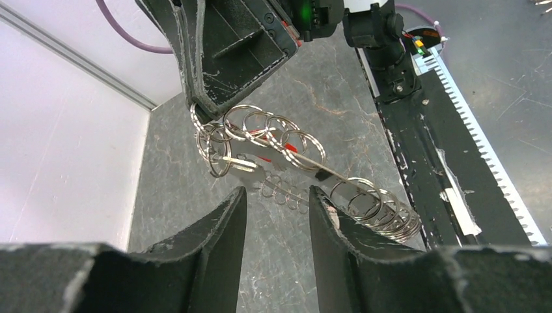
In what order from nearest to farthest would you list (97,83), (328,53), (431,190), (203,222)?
1. (203,222)
2. (431,190)
3. (328,53)
4. (97,83)

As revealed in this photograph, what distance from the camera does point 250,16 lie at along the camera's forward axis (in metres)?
0.17

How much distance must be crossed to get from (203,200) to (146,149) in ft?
1.17

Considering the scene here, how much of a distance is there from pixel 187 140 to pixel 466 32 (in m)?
0.69

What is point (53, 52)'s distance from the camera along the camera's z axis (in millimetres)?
780

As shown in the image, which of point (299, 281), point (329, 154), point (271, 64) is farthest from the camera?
point (329, 154)

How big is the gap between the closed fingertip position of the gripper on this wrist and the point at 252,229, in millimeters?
437

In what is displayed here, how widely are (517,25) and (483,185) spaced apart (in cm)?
28.6

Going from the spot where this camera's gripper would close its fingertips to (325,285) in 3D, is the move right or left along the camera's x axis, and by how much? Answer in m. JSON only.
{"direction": "right", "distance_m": 0.017}

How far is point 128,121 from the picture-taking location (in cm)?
92.3

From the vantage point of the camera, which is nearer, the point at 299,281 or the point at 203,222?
the point at 203,222

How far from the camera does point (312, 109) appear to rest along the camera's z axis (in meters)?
0.61

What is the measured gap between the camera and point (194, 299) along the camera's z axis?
0.198 feet

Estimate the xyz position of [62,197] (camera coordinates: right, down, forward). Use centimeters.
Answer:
(-53.2, 9.9, 68.0)

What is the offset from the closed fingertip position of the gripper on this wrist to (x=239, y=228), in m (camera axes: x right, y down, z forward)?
(-0.016, 0.012, -0.028)

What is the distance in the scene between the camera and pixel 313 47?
69.4cm

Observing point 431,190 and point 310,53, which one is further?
point 310,53

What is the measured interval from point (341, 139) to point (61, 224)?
0.68m

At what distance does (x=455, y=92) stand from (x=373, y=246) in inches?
19.40

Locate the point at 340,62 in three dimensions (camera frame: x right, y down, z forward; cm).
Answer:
(13.5, -21.3, 62.8)

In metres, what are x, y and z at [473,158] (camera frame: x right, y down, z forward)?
(0.286, 0.001, 0.413)

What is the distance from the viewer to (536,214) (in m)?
0.35

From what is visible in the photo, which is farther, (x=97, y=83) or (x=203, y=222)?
(x=97, y=83)

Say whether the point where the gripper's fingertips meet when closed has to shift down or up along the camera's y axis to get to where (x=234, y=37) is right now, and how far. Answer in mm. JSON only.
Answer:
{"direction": "up", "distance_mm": 90}

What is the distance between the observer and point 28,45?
0.73 meters

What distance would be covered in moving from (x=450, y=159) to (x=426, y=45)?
241mm

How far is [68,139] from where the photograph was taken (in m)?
0.74
